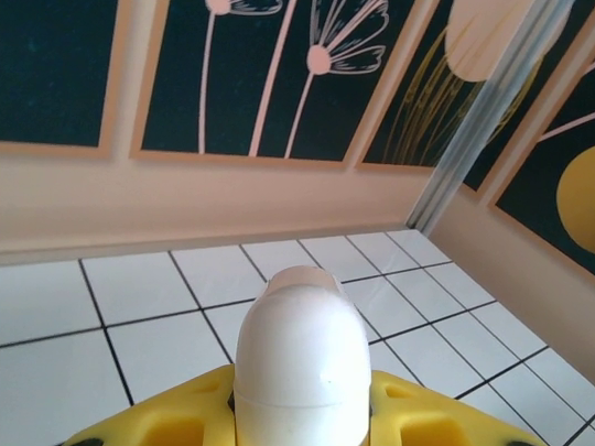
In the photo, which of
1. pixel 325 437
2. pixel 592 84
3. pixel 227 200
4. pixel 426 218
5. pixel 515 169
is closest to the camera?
pixel 325 437

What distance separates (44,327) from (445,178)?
0.698 m

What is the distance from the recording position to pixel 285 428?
63 millimetres

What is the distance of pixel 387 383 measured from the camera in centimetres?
8.1

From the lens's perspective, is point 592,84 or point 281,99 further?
point 592,84

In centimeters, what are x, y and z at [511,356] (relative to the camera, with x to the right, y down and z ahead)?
(29.9, 18.6, 59.8)

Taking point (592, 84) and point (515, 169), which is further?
point (515, 169)

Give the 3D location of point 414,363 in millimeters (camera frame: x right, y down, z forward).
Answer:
(140, 168, 513)

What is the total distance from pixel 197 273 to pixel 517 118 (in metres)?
0.595

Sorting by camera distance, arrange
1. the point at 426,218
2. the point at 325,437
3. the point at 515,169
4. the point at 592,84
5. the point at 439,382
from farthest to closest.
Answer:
the point at 426,218
the point at 515,169
the point at 592,84
the point at 439,382
the point at 325,437

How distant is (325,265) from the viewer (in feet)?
2.026

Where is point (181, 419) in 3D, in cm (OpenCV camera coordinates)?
(-1.9, 3.2, 7.1)

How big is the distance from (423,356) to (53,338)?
15.93 inches

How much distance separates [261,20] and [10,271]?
0.354m

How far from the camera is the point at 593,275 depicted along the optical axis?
66.3 centimetres

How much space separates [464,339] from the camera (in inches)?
23.25

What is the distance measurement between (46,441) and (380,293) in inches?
16.97

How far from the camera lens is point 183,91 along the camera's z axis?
1.501ft

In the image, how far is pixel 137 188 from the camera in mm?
496

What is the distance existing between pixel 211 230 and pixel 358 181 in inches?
10.23

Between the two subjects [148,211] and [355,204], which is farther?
[355,204]

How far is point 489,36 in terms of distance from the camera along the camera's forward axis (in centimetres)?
67.8

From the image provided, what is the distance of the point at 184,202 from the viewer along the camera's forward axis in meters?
0.545
